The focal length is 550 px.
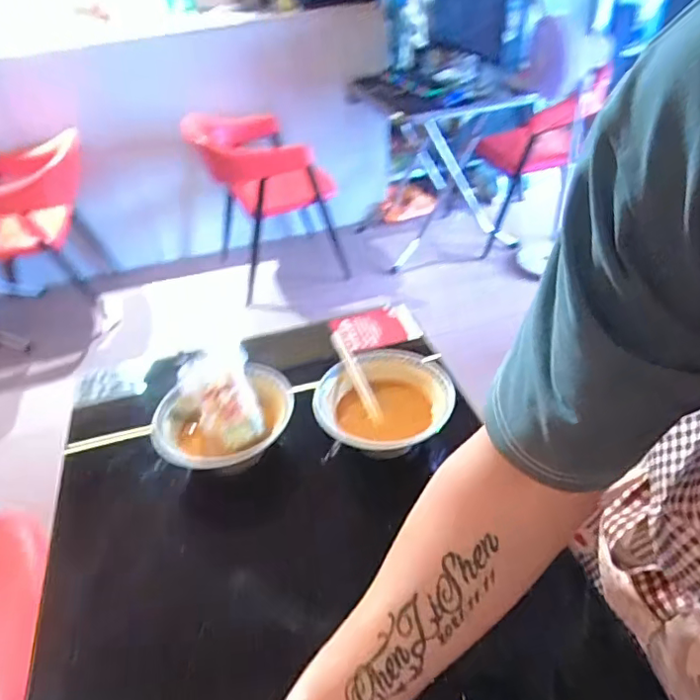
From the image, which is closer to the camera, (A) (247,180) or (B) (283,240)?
(A) (247,180)

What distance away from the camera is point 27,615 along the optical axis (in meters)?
1.13

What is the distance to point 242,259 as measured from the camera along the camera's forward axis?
8.895ft

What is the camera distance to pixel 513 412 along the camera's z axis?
0.35m

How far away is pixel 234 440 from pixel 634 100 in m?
0.60

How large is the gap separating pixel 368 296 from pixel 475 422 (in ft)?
5.22

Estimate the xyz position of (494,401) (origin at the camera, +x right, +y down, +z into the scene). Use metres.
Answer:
(0.097, 0.035, 0.372)

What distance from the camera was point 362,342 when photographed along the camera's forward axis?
38.15 inches

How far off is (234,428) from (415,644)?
41.4cm

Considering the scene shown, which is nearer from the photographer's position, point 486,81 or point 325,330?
point 325,330

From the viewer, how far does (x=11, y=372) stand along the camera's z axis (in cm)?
210.6

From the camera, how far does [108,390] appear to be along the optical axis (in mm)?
928

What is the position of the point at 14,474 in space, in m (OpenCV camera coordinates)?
(-1.004, 0.371, 1.659)

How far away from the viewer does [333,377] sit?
2.631ft

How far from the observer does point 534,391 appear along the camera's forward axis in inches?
13.11

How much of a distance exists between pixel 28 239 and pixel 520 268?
83.11 inches

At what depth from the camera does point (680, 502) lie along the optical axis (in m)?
0.34

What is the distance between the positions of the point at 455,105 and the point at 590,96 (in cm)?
57.4

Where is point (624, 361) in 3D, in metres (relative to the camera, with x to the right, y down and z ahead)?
(0.137, 0.006, 0.276)

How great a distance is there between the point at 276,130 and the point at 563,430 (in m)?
2.55

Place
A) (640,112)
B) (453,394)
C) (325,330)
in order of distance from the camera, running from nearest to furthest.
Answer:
1. (640,112)
2. (453,394)
3. (325,330)

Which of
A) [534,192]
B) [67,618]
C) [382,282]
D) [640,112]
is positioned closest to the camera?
[640,112]

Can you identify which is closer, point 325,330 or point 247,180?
point 325,330
